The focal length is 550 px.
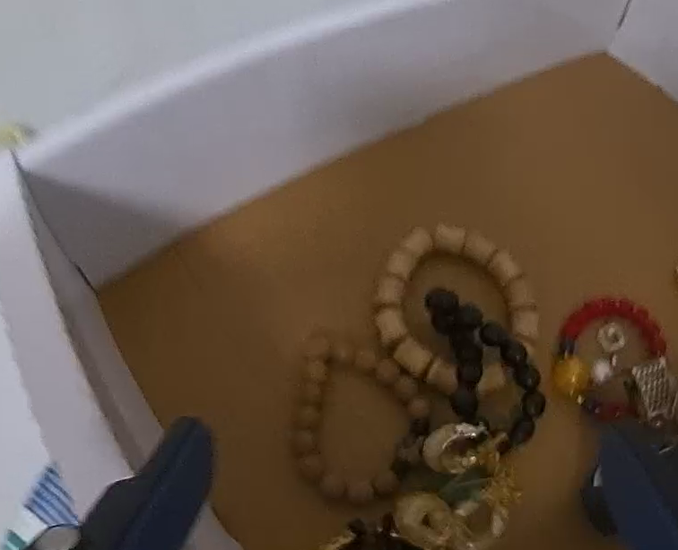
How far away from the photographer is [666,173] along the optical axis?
0.333 m

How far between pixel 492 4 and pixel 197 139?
0.194 metres

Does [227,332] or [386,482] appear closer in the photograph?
[386,482]

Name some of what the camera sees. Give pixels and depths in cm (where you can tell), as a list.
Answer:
- black bead bracelet [471, 347]
- brown bead bracelet [323, 427]
- white box [265, 105]: 26.7 cm
- tan bead bracelet [480, 257]
- red bead bracelet [614, 311]

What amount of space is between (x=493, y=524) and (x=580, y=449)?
0.182ft

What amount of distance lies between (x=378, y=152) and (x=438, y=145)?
0.039 metres

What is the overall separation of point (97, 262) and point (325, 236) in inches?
4.83

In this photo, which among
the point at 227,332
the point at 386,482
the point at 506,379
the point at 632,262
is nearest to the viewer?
the point at 386,482

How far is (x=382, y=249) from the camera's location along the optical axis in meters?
0.294

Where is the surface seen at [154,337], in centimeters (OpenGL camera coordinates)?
(-9.2, -3.0, -26.4)

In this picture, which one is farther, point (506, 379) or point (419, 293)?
point (419, 293)

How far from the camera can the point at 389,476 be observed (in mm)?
220

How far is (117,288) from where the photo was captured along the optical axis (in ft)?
0.917

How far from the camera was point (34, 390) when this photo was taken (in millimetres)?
144

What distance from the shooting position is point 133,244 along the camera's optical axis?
277 millimetres

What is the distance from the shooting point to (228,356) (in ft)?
0.847

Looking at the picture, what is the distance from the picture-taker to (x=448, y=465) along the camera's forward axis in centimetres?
22.2

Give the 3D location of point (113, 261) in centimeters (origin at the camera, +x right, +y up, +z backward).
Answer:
(-11.9, 0.7, -27.5)
